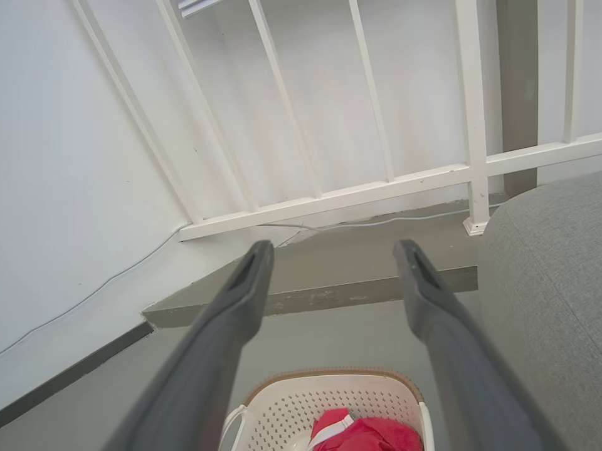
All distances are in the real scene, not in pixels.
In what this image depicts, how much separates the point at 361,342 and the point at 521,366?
408 millimetres

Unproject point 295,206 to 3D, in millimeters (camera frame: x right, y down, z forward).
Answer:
(-12, -51, 828)

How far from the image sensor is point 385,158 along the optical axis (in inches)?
28.48

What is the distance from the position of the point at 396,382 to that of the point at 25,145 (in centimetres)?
93.0

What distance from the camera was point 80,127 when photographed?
783 millimetres

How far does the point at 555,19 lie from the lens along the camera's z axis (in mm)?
641

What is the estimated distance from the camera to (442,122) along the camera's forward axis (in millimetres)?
881

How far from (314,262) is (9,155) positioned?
0.775 meters

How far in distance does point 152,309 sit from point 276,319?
40.4 cm

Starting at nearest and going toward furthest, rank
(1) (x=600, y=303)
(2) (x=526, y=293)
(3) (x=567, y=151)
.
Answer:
1. (1) (x=600, y=303)
2. (2) (x=526, y=293)
3. (3) (x=567, y=151)

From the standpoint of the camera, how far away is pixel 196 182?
948 mm

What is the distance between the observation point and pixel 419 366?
575mm

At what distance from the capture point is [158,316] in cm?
96.3

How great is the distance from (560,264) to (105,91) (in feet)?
3.198

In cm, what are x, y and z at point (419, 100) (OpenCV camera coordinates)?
(34.6, -36.4, 86.6)

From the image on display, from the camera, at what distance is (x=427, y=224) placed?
0.860 m

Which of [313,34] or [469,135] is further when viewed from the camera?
[313,34]

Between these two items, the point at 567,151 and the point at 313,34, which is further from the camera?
the point at 313,34

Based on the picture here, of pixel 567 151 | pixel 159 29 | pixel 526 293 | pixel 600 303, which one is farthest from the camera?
pixel 159 29

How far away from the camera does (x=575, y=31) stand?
1.706 feet

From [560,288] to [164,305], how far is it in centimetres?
96.8

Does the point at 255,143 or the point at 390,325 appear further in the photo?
the point at 255,143

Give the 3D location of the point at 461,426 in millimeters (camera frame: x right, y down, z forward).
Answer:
(31, 39, 57)
